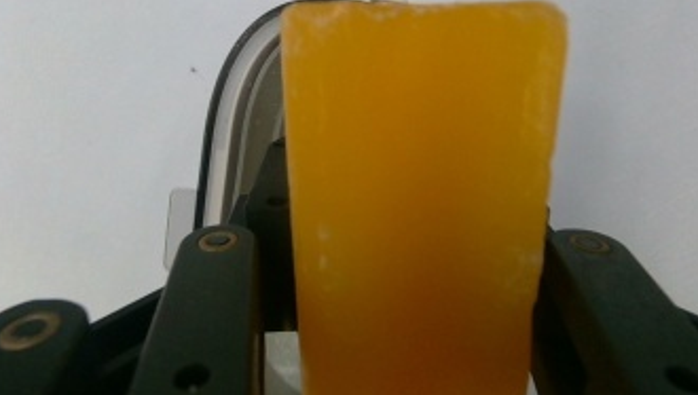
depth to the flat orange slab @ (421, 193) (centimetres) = 6.8
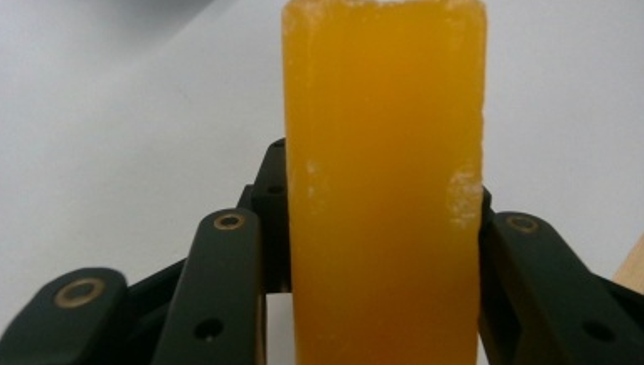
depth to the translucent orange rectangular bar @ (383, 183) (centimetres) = 6.9
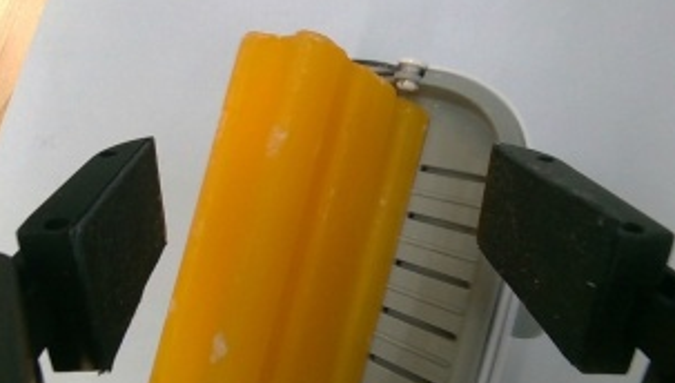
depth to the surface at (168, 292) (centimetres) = 21.3
